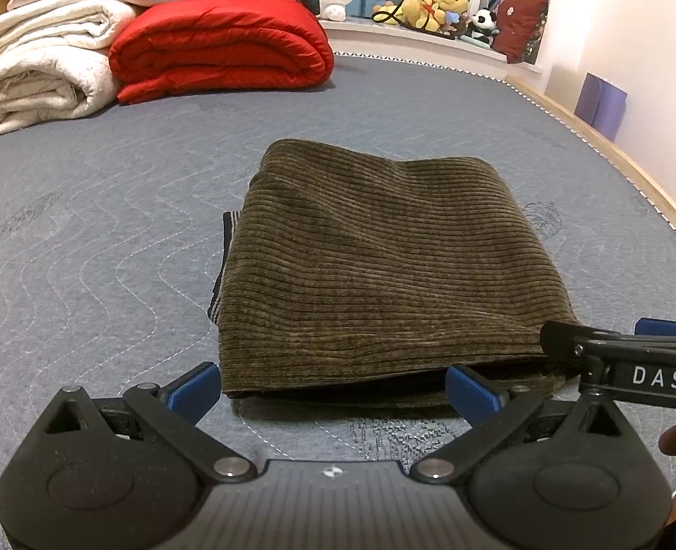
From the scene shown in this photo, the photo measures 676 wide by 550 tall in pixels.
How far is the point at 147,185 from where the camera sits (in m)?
0.422

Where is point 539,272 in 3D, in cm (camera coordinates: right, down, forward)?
(17.5, -0.3, 26.1)

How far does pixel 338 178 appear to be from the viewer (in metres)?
0.296

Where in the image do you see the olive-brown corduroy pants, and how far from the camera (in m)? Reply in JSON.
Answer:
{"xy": [382, 269], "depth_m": 0.253}

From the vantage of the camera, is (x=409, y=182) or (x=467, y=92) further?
(x=467, y=92)

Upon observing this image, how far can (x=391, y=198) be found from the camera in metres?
0.302

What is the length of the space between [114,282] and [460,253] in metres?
0.325

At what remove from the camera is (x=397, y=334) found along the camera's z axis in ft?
0.674

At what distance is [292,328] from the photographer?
20.8cm

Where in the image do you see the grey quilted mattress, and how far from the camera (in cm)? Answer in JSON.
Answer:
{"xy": [89, 260], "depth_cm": 30.3}

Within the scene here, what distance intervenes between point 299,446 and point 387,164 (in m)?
0.263

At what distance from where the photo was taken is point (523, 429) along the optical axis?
0.072 metres

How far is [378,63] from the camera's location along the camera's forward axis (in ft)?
3.722

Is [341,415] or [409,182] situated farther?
[409,182]

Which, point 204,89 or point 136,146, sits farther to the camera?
point 204,89

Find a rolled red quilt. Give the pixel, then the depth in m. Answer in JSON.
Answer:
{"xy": [219, 49], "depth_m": 0.687}

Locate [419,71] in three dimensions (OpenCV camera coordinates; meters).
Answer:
(0.310, -0.780, 1.115)

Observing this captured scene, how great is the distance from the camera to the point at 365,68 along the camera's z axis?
1.063 metres

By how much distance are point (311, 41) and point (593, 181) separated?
775 mm

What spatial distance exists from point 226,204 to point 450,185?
256 millimetres
